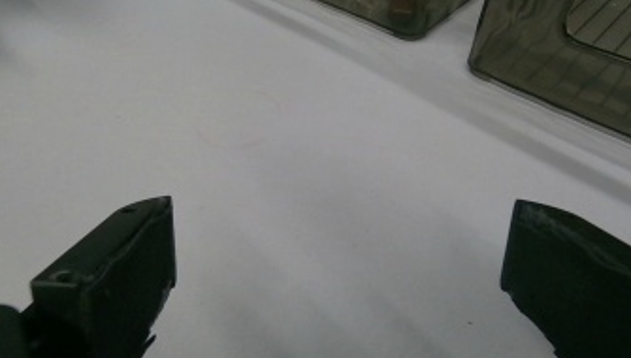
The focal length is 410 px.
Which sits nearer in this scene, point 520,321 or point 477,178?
point 520,321

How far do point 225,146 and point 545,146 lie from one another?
0.133 m

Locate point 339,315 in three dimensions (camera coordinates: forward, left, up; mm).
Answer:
(128, -8, -43)

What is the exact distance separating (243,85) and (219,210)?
0.250 feet

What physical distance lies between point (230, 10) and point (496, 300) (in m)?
0.219

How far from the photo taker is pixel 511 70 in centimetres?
18.6

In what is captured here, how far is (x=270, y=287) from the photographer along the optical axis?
135 millimetres

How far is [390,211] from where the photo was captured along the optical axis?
0.500 ft

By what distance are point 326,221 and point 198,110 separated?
89 mm

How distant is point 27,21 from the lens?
0.262m

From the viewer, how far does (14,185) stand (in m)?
0.170

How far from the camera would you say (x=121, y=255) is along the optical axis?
0.066 metres

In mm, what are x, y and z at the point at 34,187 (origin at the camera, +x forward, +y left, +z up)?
(169, 120, -4)

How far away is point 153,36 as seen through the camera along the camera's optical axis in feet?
0.785

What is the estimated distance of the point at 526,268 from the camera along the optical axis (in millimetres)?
88

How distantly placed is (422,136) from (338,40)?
0.273ft

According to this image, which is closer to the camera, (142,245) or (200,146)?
(142,245)

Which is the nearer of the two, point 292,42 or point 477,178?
point 477,178

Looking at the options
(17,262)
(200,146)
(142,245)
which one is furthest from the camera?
(200,146)

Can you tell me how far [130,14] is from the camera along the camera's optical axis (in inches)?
10.17

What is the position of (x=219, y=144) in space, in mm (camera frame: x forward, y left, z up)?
(180, 42, 15)

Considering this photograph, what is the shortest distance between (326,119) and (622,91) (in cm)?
11.4

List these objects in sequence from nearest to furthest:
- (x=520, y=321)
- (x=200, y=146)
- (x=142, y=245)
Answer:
(x=142, y=245) < (x=520, y=321) < (x=200, y=146)
